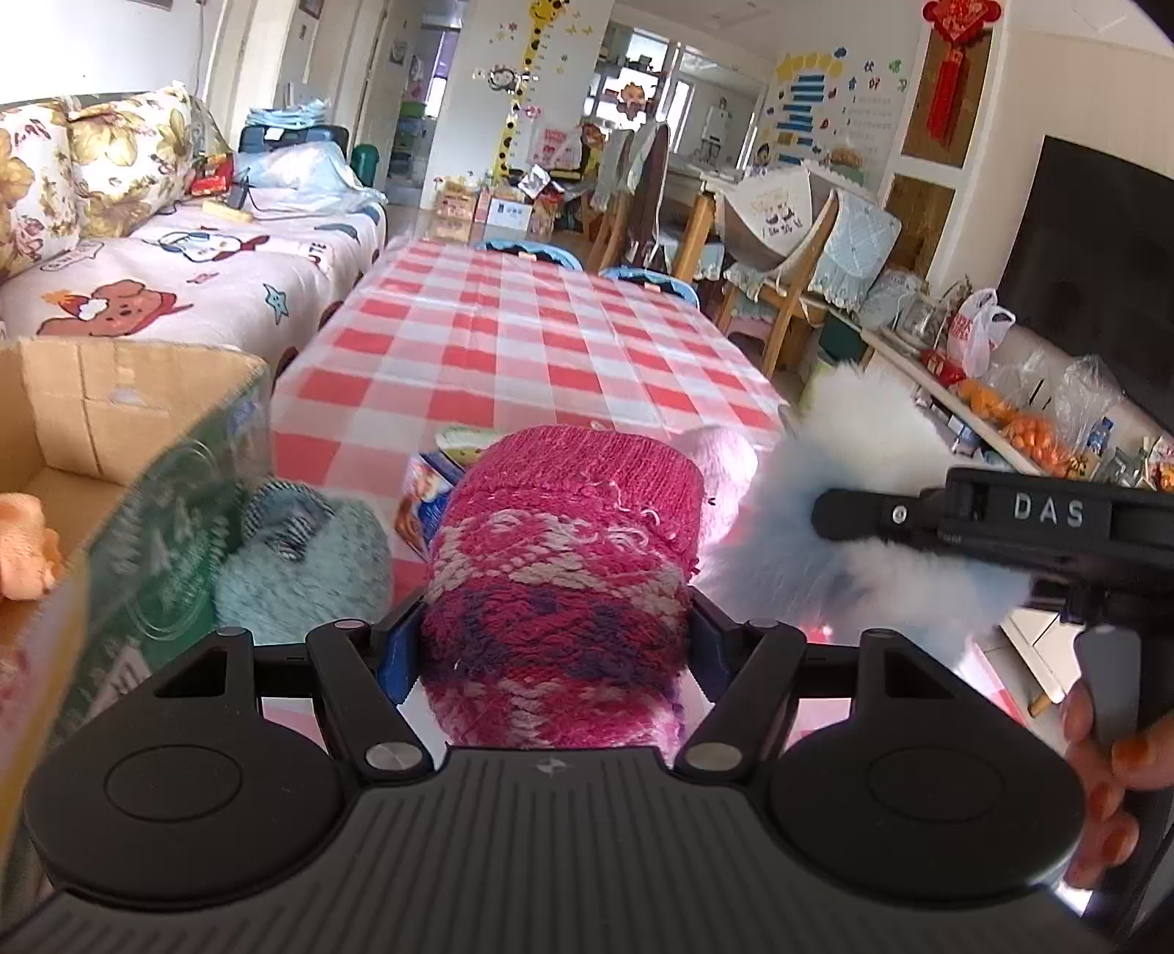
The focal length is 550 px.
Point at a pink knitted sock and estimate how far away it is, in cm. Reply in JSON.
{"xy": [560, 579], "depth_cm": 10.9}
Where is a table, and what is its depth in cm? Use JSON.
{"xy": [513, 344], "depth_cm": 59.0}
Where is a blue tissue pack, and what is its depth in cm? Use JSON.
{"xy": [425, 500], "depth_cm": 27.6}
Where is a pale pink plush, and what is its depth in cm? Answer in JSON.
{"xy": [723, 458], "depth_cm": 32.8}
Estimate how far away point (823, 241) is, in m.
1.67
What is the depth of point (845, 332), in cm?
177.5
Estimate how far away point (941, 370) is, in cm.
129.6
